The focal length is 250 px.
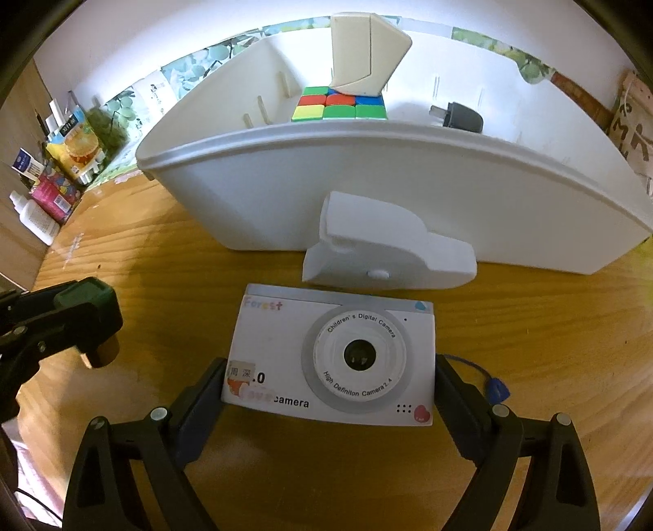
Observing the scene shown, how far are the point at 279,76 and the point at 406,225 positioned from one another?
9.95 inches

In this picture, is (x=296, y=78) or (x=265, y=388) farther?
(x=296, y=78)

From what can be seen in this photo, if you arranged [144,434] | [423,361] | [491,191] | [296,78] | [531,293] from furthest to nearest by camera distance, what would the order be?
1. [296,78]
2. [531,293]
3. [423,361]
4. [491,191]
5. [144,434]

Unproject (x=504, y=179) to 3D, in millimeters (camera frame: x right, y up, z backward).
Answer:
(62, 38, -67)

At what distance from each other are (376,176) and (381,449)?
117 mm

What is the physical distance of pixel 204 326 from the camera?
0.437ft

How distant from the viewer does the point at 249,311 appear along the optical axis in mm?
107

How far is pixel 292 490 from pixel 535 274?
0.636ft

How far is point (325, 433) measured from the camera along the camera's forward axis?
106 millimetres

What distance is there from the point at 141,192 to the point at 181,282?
0.152 m

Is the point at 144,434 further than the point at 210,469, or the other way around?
the point at 210,469

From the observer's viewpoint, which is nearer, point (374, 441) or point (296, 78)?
point (374, 441)

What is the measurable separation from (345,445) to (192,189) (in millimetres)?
134

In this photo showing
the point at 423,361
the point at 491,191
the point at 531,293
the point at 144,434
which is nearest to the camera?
the point at 144,434

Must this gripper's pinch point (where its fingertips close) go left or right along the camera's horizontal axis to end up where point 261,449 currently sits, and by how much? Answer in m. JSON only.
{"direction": "left", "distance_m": 0.035}

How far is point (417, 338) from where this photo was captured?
0.100 m

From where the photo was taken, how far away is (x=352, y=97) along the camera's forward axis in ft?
0.404

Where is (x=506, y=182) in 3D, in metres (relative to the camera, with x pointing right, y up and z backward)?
(0.063, 0.038, -0.068)

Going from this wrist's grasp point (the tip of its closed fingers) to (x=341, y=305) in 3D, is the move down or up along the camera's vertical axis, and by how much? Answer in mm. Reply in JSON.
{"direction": "up", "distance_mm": 29}

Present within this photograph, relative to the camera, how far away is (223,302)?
138 mm

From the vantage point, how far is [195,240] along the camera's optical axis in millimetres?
159

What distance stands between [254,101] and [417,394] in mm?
243

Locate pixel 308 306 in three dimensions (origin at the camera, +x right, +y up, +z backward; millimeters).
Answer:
(-9, -8, -106)

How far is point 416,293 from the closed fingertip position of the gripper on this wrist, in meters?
0.057

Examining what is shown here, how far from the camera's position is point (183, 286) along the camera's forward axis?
0.145m

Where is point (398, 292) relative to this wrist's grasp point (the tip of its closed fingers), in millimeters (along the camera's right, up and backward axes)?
(36, 34, -3)

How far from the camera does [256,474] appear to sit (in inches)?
3.88
